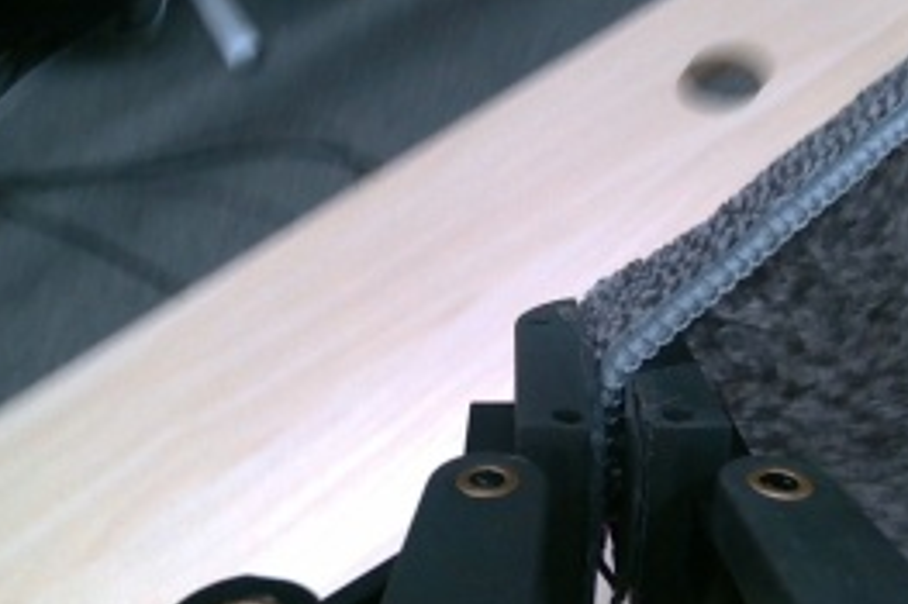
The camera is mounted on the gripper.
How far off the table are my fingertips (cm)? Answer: 21.8 centimetres
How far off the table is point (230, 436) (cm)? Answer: 0.0 centimetres
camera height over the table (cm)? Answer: 31.8 centimetres
